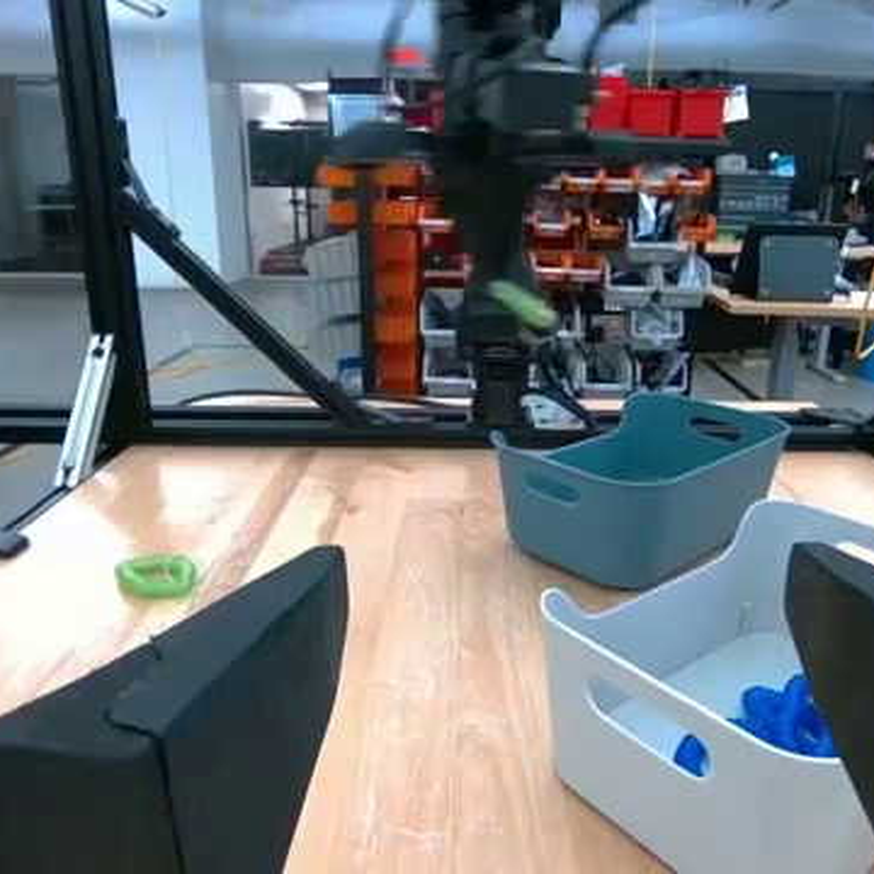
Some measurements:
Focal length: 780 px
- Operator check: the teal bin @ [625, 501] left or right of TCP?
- Right
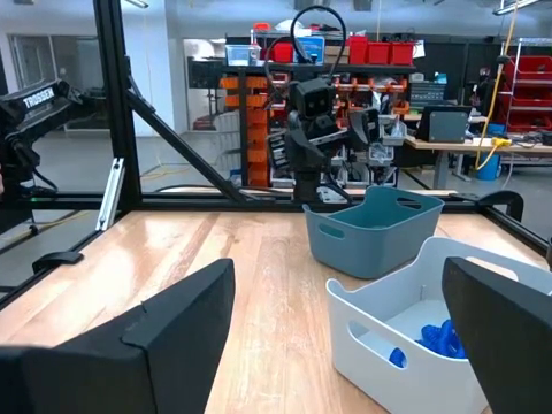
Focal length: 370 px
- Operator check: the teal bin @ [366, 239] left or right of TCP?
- Right
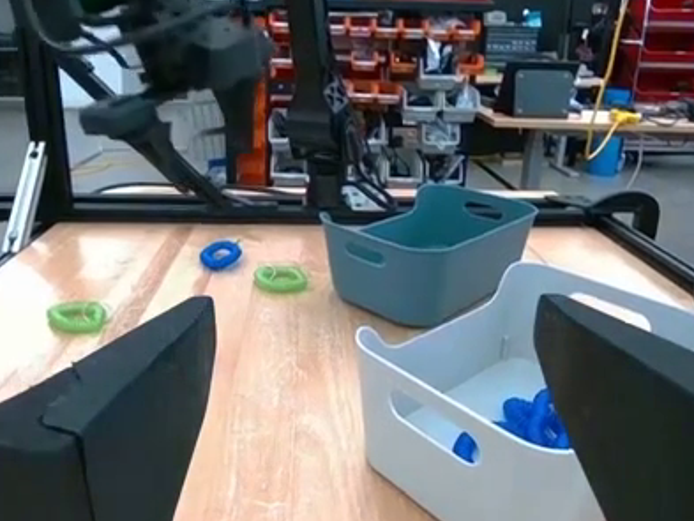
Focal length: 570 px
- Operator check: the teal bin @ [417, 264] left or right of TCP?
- Right
